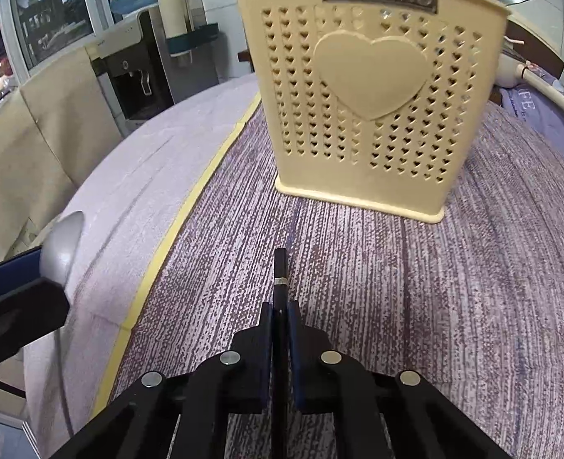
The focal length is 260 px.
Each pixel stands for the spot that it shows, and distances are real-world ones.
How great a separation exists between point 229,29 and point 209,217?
0.860 m

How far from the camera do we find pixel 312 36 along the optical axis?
99 millimetres

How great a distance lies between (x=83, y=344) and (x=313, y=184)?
0.681 feet

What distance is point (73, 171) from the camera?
0.737 m

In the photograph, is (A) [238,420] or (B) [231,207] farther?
(B) [231,207]

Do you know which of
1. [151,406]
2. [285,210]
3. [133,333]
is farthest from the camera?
[285,210]

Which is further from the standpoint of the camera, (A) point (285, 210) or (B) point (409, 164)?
(A) point (285, 210)

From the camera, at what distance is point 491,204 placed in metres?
0.168

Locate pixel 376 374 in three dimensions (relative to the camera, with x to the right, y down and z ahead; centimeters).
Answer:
(3.2, 4.8, 7.2)

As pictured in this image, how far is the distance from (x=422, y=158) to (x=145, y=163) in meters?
0.278

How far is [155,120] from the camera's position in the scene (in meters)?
0.352

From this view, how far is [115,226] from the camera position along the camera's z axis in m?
0.200

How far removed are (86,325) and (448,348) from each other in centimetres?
23.9

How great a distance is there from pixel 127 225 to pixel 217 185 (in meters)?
0.091

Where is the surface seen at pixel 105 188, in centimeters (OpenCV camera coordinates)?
(-20.9, -5.2, 24.8)

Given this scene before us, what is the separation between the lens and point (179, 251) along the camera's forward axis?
0.567 feet

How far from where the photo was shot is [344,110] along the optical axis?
0.129 metres

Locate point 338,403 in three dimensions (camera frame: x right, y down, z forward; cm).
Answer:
(1.6, 4.9, 5.9)

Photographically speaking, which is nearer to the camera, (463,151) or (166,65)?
(463,151)

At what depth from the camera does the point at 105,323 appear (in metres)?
0.139

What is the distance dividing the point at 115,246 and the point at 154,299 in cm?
7.5

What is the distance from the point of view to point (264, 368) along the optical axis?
0.073m

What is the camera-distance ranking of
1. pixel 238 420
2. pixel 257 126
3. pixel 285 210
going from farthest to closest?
pixel 257 126 → pixel 285 210 → pixel 238 420
